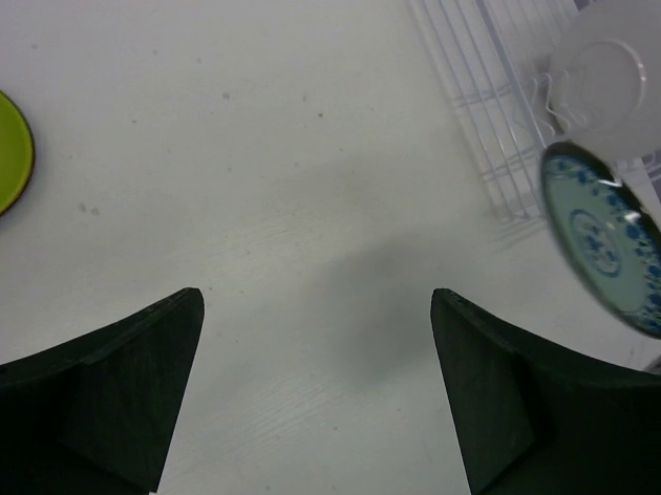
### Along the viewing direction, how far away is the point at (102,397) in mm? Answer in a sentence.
The camera is 86 millimetres from the point at (102,397).

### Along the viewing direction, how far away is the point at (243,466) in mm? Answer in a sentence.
The camera is 385 millimetres from the point at (243,466).

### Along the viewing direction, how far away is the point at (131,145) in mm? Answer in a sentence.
The camera is 399 millimetres from the point at (131,145).

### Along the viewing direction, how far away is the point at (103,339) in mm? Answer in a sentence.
The camera is 96 millimetres from the point at (103,339).

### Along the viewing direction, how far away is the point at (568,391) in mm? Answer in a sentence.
The camera is 63 millimetres from the point at (568,391).

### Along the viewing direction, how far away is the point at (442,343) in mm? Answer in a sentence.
The camera is 136 millimetres from the point at (442,343).

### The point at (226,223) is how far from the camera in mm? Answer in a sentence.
I'd say 419 millimetres.

